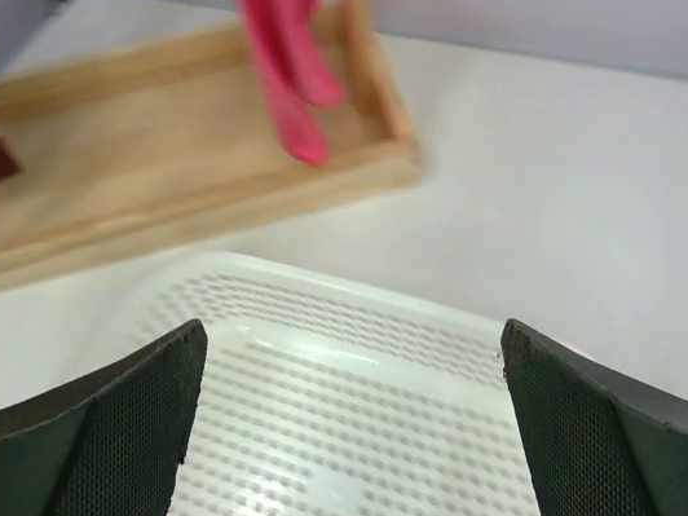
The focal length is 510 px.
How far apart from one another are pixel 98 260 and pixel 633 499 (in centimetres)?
46.9

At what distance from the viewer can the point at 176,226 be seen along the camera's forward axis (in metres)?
0.444

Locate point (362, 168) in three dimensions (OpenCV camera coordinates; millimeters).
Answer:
(16, -76, 434)

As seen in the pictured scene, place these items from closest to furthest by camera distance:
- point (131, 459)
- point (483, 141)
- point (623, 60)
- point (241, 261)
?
point (131, 459), point (241, 261), point (483, 141), point (623, 60)

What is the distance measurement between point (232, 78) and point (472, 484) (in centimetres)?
47.4

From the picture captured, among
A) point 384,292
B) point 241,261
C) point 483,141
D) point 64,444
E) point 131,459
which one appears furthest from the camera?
point 483,141

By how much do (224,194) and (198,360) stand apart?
0.995 ft

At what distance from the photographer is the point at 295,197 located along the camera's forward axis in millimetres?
447

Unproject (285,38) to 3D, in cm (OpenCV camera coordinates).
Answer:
(-3.8, -14.1, 32.4)

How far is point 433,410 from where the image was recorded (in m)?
0.367

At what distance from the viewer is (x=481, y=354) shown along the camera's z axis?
1.087 ft

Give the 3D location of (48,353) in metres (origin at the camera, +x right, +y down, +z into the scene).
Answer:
(-0.250, 0.081, 0.431)

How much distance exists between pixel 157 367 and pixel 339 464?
0.274 m

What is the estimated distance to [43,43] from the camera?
2.133 feet

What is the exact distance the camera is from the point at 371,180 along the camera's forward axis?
17.75 inches

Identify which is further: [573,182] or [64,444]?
[573,182]

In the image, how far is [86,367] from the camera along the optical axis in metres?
0.333

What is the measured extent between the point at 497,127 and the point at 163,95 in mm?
364

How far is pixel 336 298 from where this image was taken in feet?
1.128

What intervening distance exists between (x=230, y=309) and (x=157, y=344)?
0.285 metres

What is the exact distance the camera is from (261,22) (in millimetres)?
316

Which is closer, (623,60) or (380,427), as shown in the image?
(380,427)
